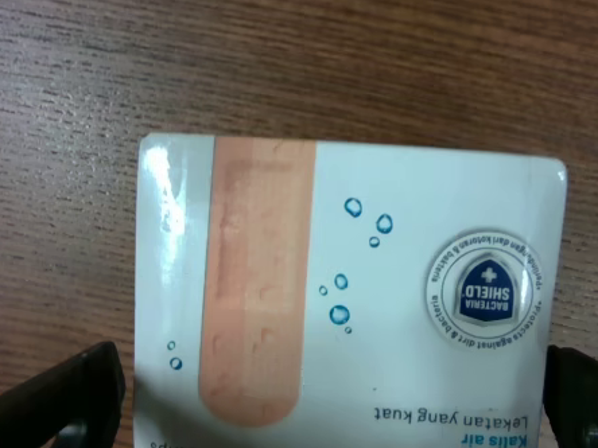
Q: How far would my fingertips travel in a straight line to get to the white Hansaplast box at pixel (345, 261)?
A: The white Hansaplast box at pixel (345, 261) is 1.1 inches away.
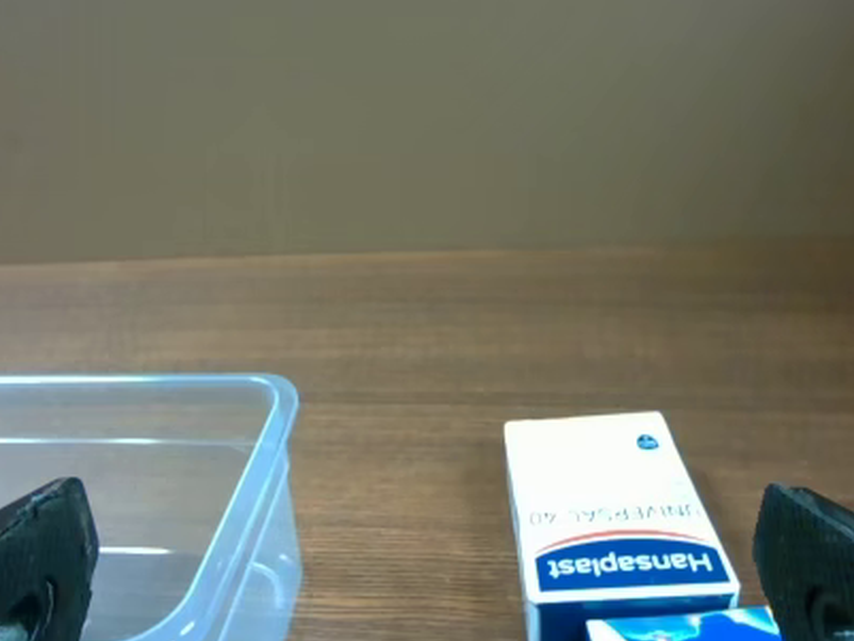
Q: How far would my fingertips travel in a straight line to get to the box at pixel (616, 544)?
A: The box at pixel (616, 544) is 8.3 inches away.
